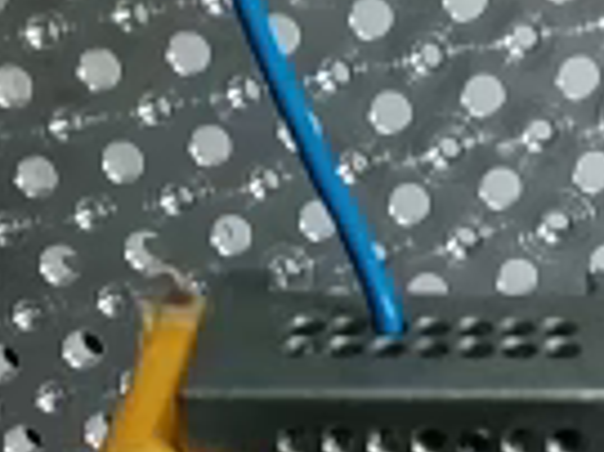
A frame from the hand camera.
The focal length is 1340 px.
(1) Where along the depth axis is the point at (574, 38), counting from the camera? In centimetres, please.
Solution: 27.5 centimetres
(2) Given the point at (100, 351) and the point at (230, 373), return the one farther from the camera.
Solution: The point at (100, 351)
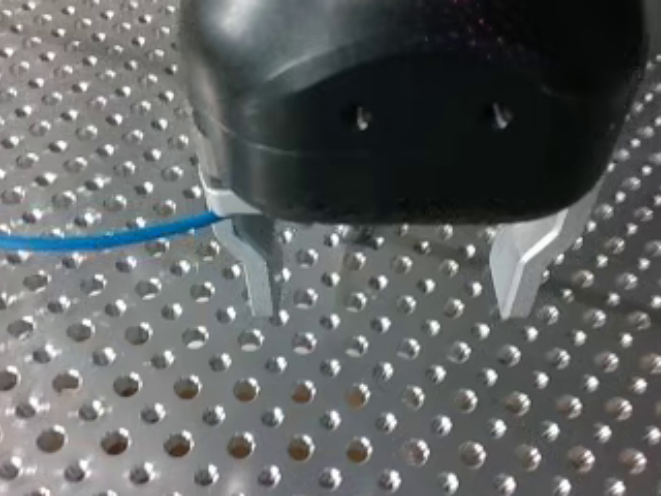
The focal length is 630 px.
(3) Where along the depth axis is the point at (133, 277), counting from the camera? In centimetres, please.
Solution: 24.5 centimetres
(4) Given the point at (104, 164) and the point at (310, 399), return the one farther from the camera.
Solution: The point at (104, 164)
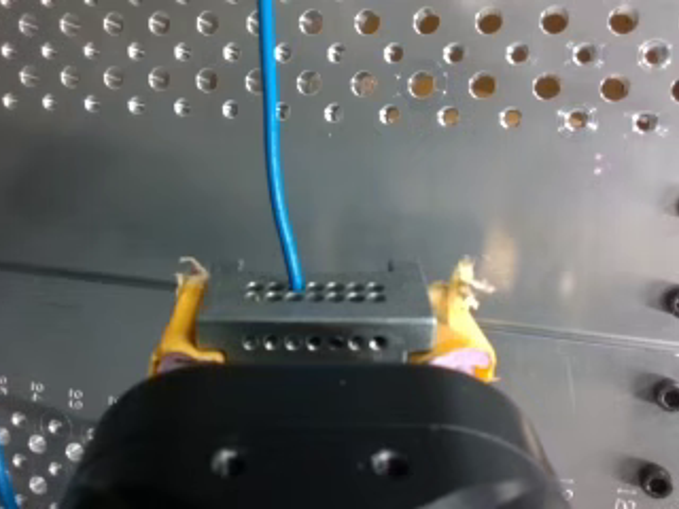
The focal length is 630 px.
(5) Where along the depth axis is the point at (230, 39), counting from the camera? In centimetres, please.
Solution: 23.8 centimetres
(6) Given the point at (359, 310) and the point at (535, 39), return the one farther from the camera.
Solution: The point at (535, 39)
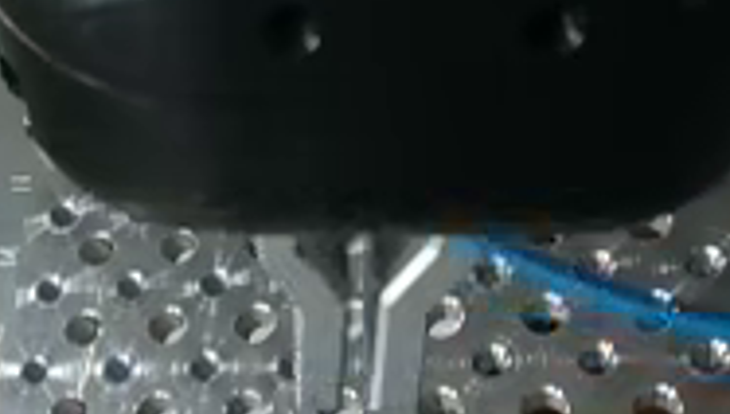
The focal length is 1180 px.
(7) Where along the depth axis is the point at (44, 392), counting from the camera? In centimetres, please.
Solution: 25.5 centimetres
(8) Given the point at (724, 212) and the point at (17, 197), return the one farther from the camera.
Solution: The point at (17, 197)
